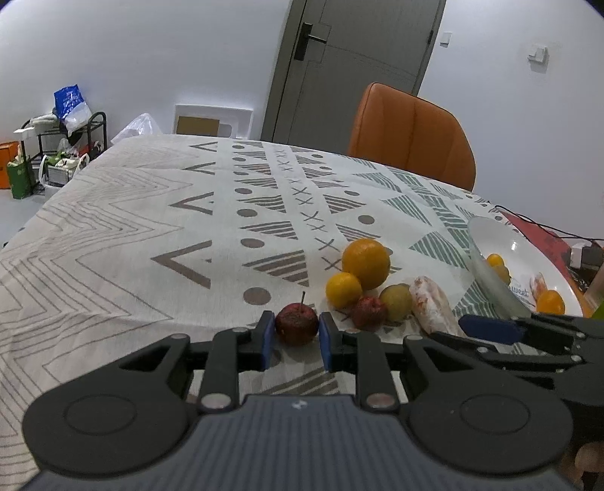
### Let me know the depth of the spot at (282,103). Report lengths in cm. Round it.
146 cm

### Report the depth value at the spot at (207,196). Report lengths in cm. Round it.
26 cm

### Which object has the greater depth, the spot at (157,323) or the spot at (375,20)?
the spot at (375,20)

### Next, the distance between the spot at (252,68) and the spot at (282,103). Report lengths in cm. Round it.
28 cm

